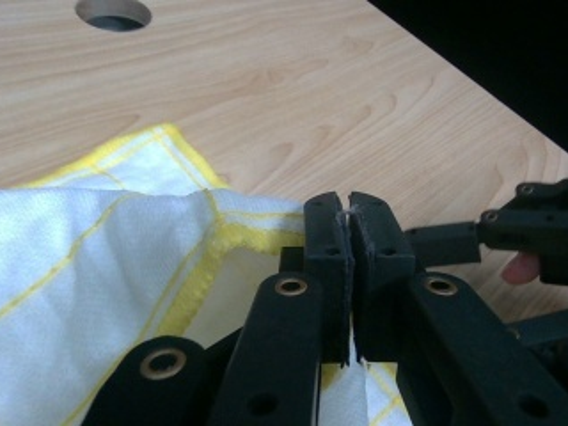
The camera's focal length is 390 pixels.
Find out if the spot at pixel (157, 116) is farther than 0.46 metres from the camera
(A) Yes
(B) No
(B) No
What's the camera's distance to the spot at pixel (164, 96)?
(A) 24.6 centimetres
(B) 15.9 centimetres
(A) 24.6 centimetres
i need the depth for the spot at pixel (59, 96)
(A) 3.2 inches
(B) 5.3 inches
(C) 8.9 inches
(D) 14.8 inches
(C) 8.9 inches
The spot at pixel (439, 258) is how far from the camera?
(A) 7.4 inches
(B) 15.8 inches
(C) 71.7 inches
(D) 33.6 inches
(A) 7.4 inches
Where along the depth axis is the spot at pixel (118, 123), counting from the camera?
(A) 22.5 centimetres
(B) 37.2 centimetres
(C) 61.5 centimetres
(A) 22.5 centimetres
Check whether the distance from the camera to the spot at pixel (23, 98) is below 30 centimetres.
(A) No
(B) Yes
(B) Yes
